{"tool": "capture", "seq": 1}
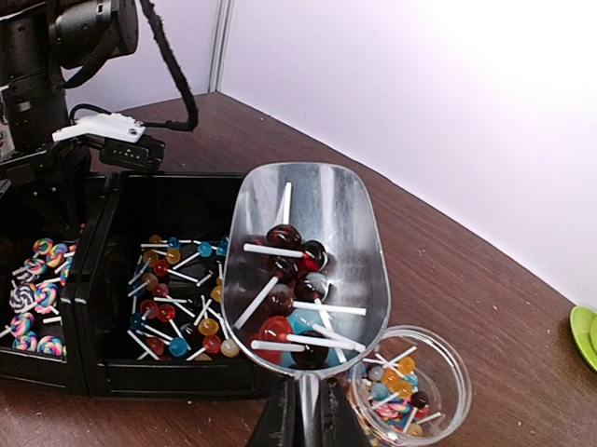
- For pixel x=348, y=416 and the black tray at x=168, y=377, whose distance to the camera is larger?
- the black tray at x=168, y=377
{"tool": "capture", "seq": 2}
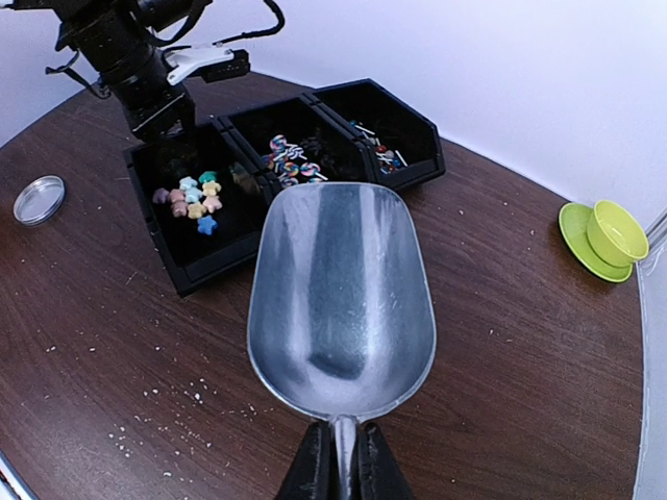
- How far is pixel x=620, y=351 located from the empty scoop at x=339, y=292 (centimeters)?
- 43.7cm
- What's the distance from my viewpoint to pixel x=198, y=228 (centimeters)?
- 36.6cm
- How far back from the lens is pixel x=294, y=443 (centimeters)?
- 26.1cm
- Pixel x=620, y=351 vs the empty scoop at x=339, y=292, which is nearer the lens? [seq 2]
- the empty scoop at x=339, y=292
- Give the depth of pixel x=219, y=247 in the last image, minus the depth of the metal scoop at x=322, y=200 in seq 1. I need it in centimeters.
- 21.0cm
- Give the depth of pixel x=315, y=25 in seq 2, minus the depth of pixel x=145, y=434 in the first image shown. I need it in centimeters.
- 35.7cm
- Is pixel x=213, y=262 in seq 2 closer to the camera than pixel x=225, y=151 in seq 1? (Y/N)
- Y
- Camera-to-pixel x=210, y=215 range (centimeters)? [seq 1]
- 28.9cm
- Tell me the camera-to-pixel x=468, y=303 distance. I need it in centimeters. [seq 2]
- 36.6cm
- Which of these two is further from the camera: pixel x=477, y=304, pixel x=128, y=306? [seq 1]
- pixel x=477, y=304
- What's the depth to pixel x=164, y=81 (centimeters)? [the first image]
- 69.1cm
